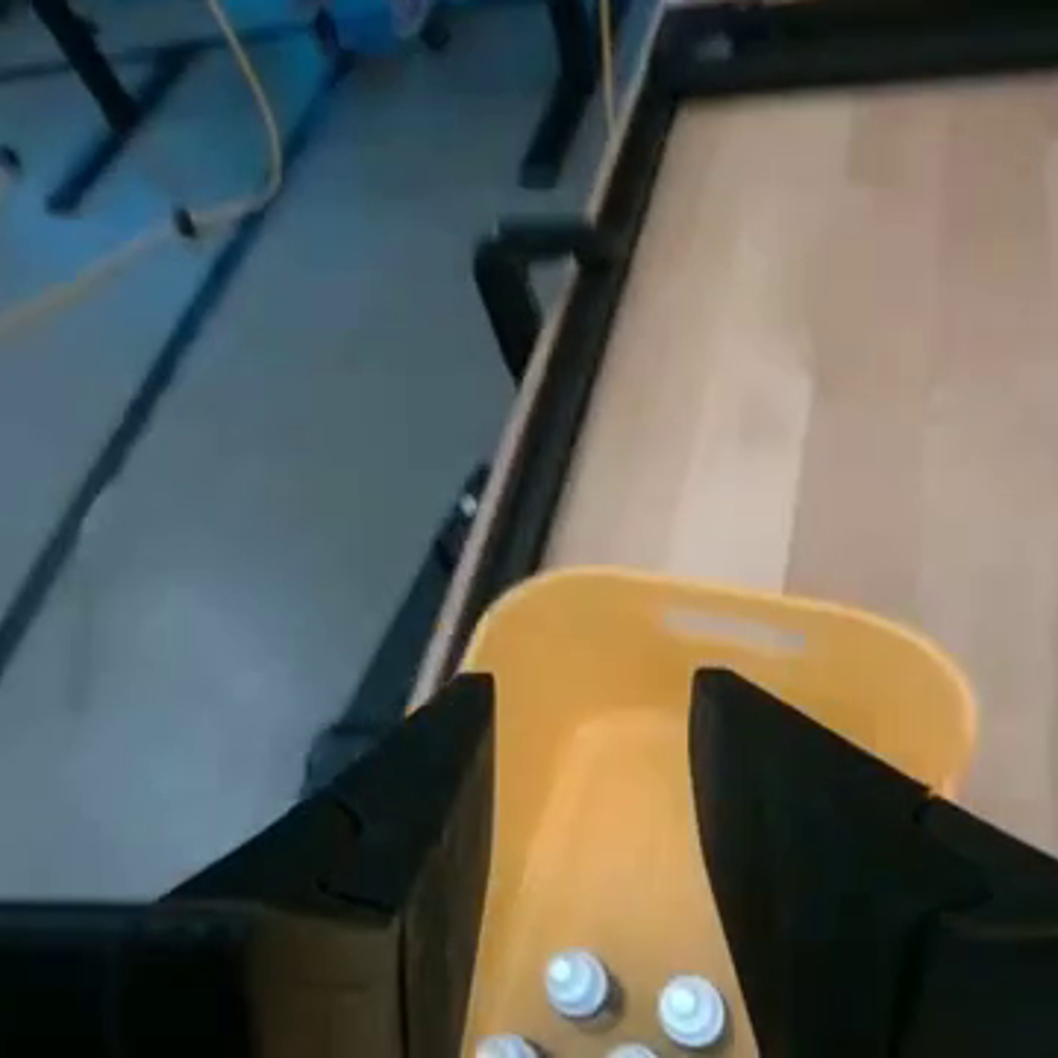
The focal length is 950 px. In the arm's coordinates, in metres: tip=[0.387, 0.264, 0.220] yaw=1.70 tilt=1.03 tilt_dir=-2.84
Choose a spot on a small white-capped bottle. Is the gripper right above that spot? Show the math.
Small white-capped bottle: pixel (692, 1012)
Spot straight below the gripper: (757, 1051)
Offset right in the image ≈ -0.014 m
Offset up in the image ≈ 0.004 m
Image right, in the arm's axes = (cos(yaw), sin(yaw)) = (cos(1.70), sin(1.70)) = (-0.129, 0.992)
Image up, in the arm's axes = (-sin(yaw), cos(yaw)) = (-0.992, -0.129)
Move = offset right × image right + offset up × image up = -0.014 × (-0.129, 0.992) + 0.004 × (-0.992, -0.129) = (-0.002, -0.014) m
Target = tip + move = (0.387, 0.264) + (-0.002, -0.014) = (0.385, 0.250) m
Length of the move = √((-0.002)² + (-0.014)²) = 0.014 m
Lined up (within 0.02 m)? 0.014 < 0.02, so yes
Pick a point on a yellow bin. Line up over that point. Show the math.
Yellow bin: pixel (595, 642)
Spot straight below the gripper: (757, 1051)
Offset right in the image ≈ -0.032 m
Offset up in the image ≈ 0.116 m
Image right, in the arm's axes = (cos(yaw), sin(yaw)) = (cos(1.70), sin(1.70)) = (-0.129, 0.992)
Image up, in the arm's axes = (-sin(yaw), cos(yaw)) = (-0.992, -0.129)
Move = offset right × image right + offset up × image up = -0.032 × (-0.129, 0.992) + 0.116 × (-0.992, -0.129) = (-0.111, -0.047) m
Target = tip + move = (0.387, 0.264) + (-0.111, -0.047) = (0.276, 0.217) m
Length of the move = √((-0.111)² + (-0.047)²) = 0.121 m
Lined up already (within 0.02 m)? 0.121 ≥ 0.02, so no
